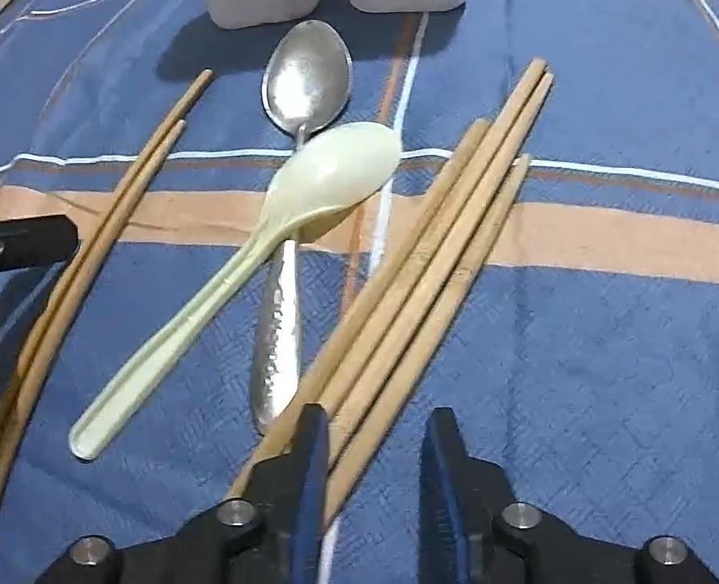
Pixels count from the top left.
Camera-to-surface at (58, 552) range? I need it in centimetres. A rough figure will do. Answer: 12
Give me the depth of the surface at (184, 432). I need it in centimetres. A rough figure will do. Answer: 14
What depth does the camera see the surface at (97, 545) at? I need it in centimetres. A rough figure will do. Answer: 7
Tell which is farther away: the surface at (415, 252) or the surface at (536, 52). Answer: surface at (536, 52)
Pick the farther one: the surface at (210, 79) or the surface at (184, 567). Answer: surface at (210, 79)
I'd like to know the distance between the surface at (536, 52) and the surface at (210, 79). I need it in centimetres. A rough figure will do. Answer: 16
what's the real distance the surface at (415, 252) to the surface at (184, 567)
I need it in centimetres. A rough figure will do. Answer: 11
